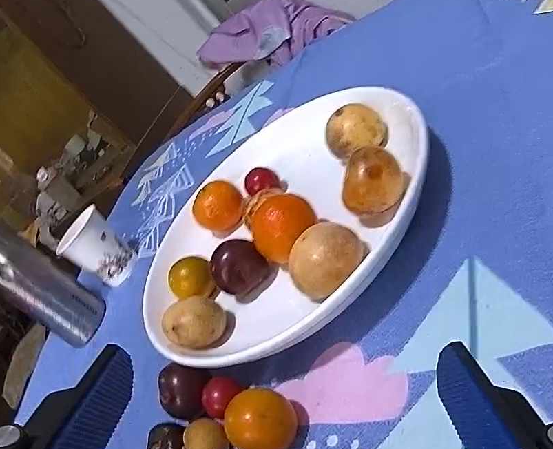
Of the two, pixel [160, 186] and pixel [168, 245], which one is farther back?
Pixel [160, 186], by depth.
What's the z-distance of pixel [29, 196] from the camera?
The depth is 1727 millimeters.
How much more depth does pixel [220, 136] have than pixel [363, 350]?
The gap is 354 millimeters.
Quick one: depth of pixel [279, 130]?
Estimated at 397 millimeters.
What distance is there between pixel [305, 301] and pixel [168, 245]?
Around 176 millimeters, point to point.
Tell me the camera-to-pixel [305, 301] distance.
Estimated at 255 millimeters.
